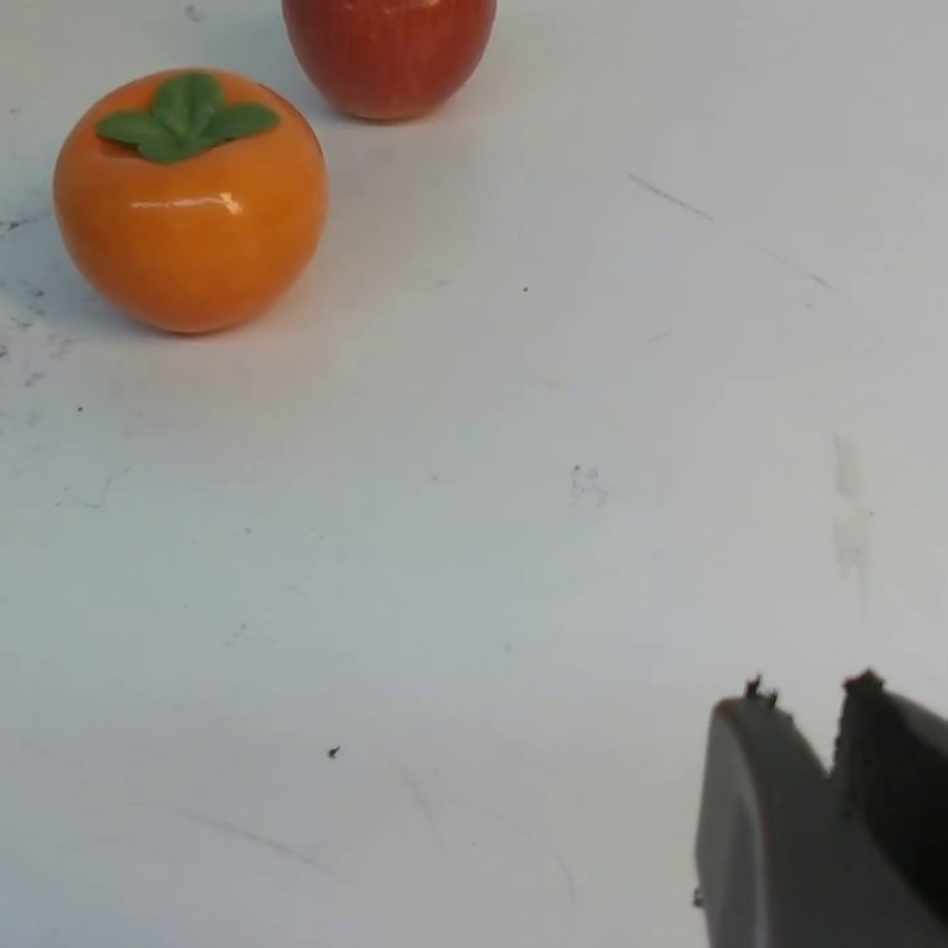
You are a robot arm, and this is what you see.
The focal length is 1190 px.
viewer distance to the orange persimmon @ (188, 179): 33.0 centimetres
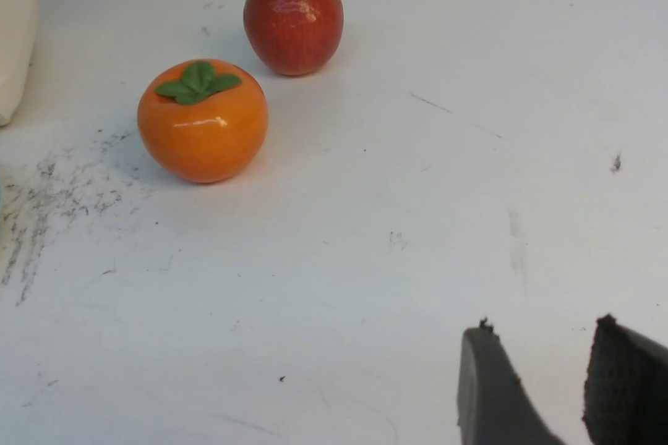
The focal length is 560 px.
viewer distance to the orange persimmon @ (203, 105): 33.2 centimetres
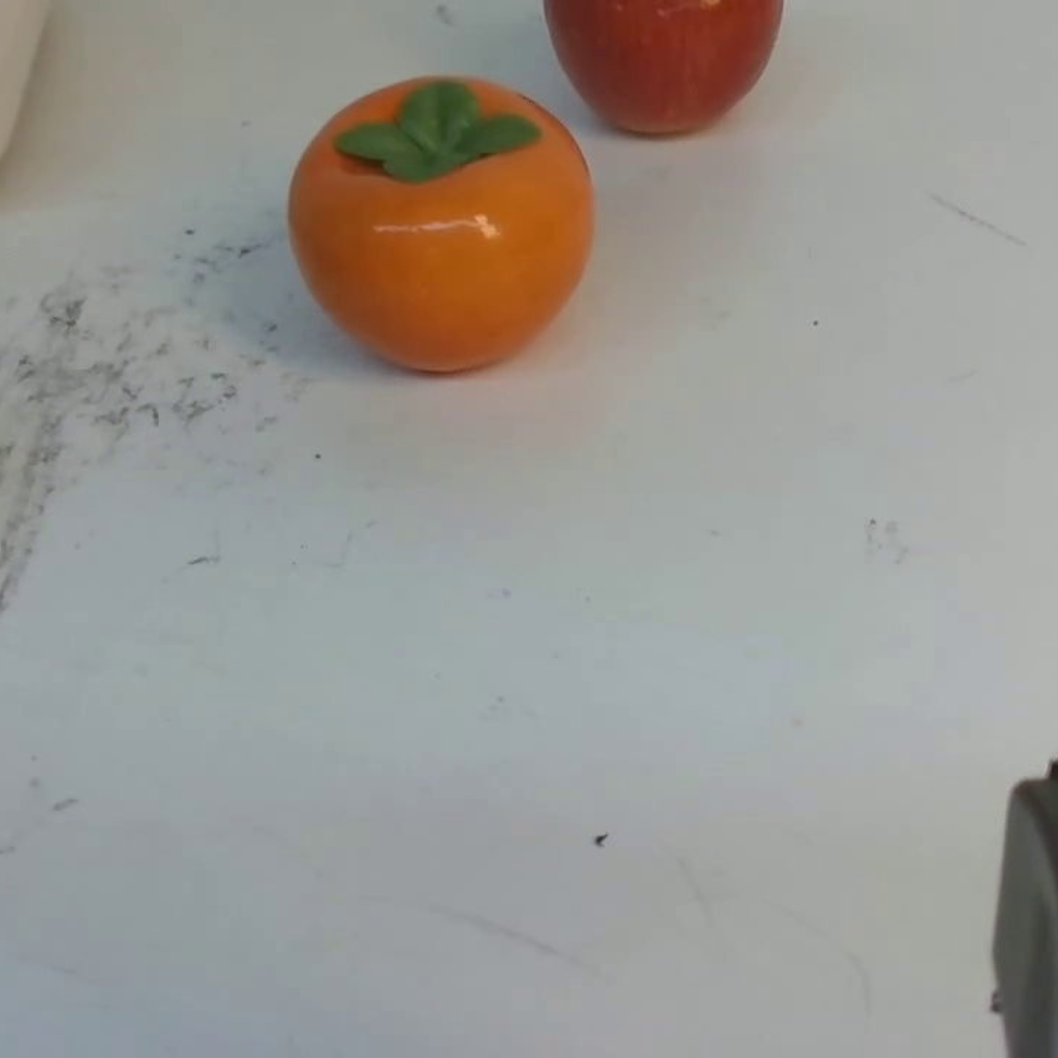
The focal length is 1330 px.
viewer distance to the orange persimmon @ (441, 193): 33.0 centimetres
